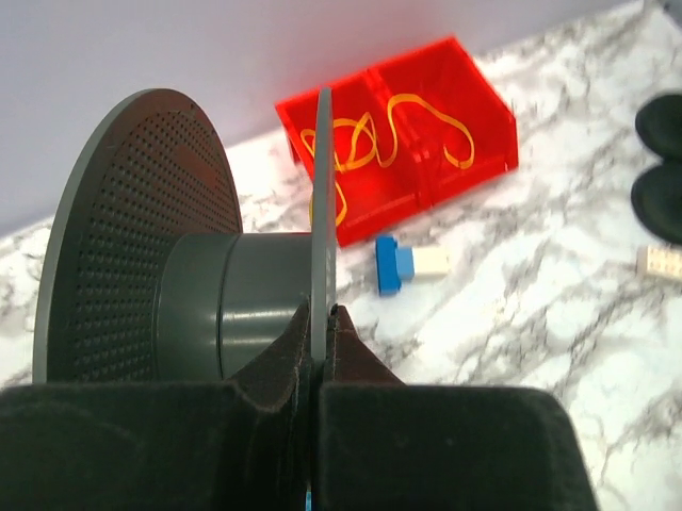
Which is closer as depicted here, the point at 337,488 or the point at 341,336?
the point at 337,488

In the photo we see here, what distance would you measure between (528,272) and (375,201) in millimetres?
202

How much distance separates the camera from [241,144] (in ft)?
1.84

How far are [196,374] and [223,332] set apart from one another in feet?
0.06

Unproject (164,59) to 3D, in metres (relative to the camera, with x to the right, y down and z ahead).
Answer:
(-0.178, -0.200, 0.410)

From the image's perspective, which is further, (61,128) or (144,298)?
(61,128)

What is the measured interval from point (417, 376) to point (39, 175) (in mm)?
487

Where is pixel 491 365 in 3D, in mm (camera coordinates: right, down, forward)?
(164, 117, 463)

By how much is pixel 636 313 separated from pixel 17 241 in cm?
75.8

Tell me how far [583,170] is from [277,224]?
0.40 metres

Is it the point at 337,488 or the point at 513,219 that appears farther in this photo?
the point at 513,219

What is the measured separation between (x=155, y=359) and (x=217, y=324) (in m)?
0.03

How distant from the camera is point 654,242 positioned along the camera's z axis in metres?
0.50

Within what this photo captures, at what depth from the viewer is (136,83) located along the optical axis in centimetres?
42.1

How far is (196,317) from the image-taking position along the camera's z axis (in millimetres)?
153

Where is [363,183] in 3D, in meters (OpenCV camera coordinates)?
(0.025, -0.097, 0.529)

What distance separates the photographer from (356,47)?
1.636 feet

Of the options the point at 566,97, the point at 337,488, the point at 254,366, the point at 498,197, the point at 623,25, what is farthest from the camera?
the point at 623,25

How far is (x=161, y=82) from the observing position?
43.3 cm

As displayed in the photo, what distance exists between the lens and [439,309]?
484 mm

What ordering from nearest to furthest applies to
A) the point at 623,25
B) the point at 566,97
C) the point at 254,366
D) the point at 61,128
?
1. the point at 254,366
2. the point at 61,128
3. the point at 566,97
4. the point at 623,25

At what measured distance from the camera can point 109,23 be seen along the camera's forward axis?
358mm

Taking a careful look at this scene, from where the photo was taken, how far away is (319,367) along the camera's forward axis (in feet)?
0.30
